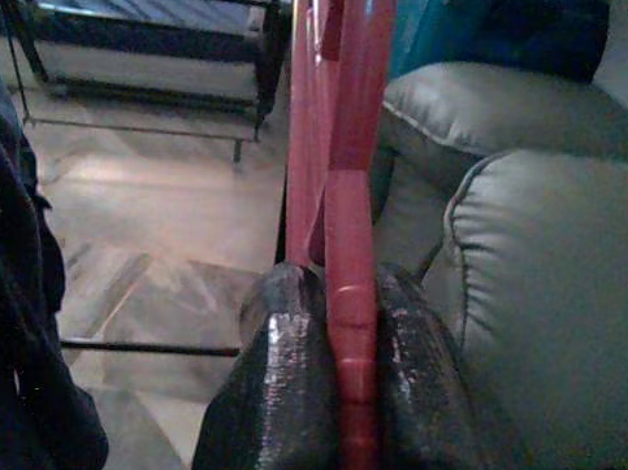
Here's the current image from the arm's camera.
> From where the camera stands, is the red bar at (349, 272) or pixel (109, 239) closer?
the red bar at (349, 272)
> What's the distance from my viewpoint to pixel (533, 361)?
around 0.334 m
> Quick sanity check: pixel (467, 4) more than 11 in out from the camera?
yes
